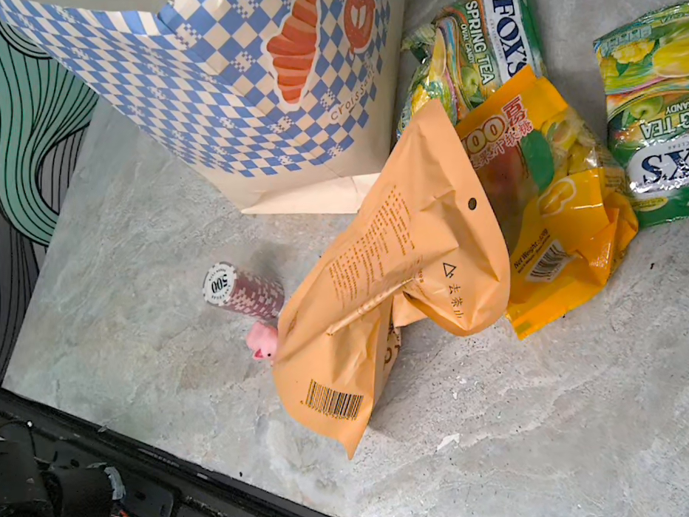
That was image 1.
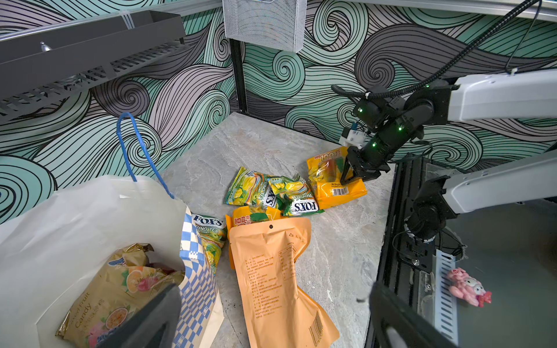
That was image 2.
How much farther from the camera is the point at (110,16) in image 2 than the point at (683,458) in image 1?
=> 0.118 m
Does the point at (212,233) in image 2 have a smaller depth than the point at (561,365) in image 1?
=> no
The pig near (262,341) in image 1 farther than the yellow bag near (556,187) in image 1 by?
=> about 0.151 m
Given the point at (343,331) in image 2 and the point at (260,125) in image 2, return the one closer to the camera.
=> the point at (343,331) in image 2
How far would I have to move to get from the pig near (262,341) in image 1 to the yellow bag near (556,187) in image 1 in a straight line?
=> about 0.301 m
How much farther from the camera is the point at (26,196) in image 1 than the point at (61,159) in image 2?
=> 0.342 m
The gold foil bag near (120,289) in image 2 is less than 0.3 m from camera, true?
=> no
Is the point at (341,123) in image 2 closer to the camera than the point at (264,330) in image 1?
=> no
